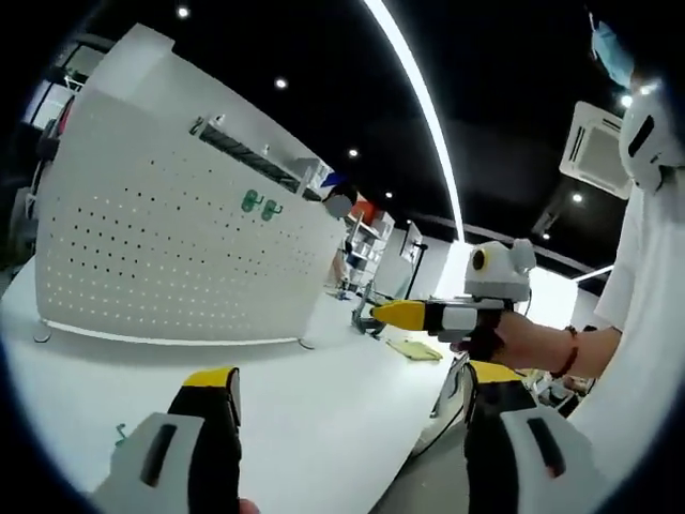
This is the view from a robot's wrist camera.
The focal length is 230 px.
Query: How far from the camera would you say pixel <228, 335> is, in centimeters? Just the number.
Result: 43.6
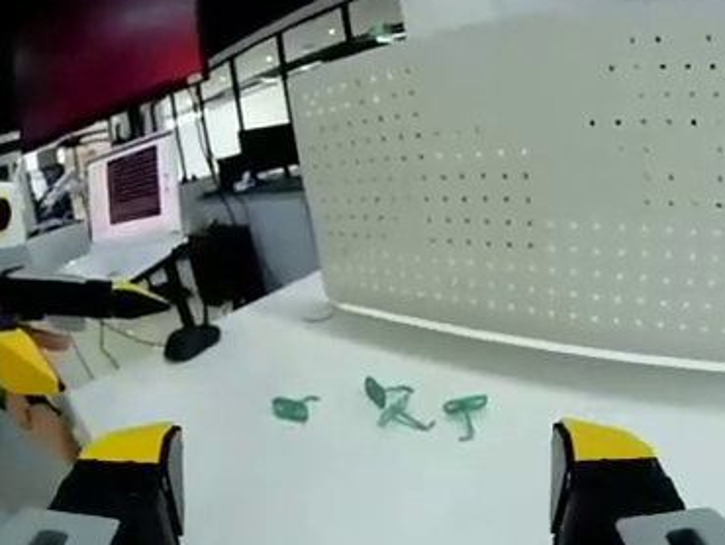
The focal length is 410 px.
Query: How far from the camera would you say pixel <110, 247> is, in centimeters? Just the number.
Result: 85.7
